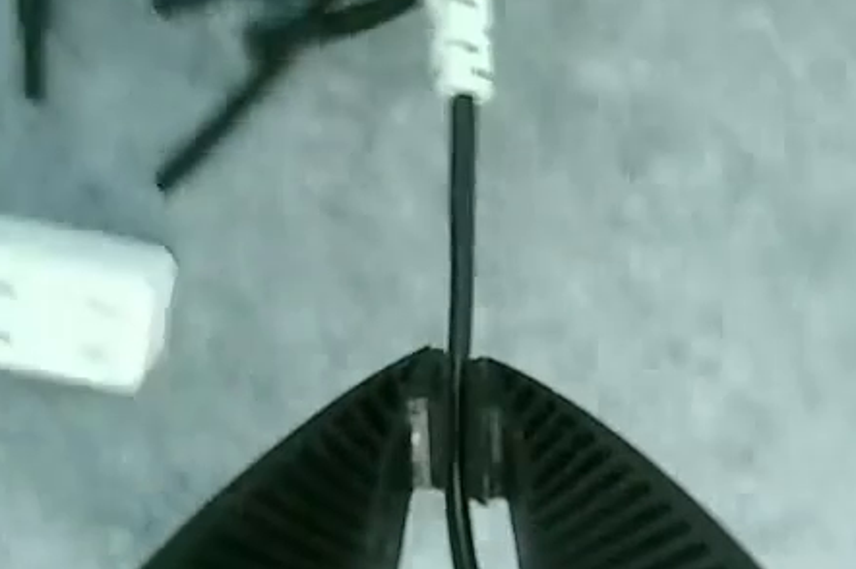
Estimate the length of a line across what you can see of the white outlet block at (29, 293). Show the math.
Actual span ~ 3.4 cm
Edge pixels: (14, 370), (44, 220)
Span in pixels = sqrt((44 - 14)**2 + (370 - 220)**2) = 153 px
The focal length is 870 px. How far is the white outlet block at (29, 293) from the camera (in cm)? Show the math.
Depth = focal length * actual span / span in pixels = 870 * 3.4 / 153 = 19.3 cm
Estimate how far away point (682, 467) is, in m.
0.231
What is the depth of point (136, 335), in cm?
19.8
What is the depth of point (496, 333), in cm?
21.3
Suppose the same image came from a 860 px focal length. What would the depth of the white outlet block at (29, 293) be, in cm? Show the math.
Depth = focal length * actual span / span in pixels = 860 * 3.4 / 153 = 19.1 cm
